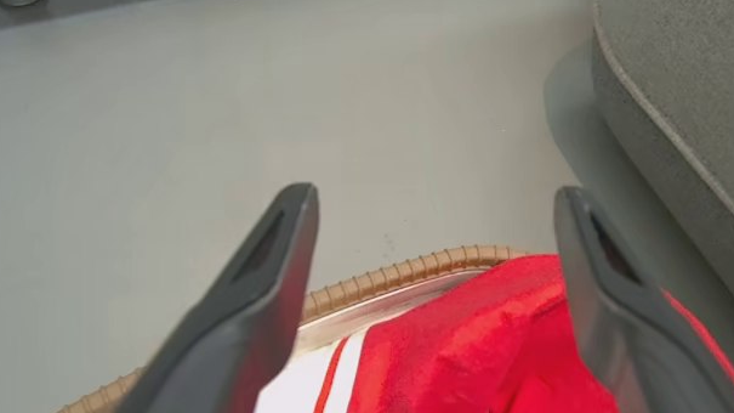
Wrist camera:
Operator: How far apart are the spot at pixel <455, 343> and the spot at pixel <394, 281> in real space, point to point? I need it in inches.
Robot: Measured point to point, the spot at pixel <455, 343> and the spot at pixel <394, 281> are 1.9 inches apart.
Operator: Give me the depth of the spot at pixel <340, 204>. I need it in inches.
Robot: The camera is separated from the spot at pixel <340, 204> by 17.6 inches.
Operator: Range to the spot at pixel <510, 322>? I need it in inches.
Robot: The spot at pixel <510, 322> sits 8.9 inches from the camera.
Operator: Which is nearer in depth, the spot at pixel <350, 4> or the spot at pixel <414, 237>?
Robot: Between the spot at pixel <350, 4> and the spot at pixel <414, 237>, the one that comes first in depth is the spot at pixel <414, 237>.
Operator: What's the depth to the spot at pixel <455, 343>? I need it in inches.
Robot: In camera coordinates, the spot at pixel <455, 343> has a depth of 8.9 inches.
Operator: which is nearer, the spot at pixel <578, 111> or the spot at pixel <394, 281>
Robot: In the comparison between the spot at pixel <578, 111> and the spot at pixel <394, 281>, the closer to the camera is the spot at pixel <394, 281>.
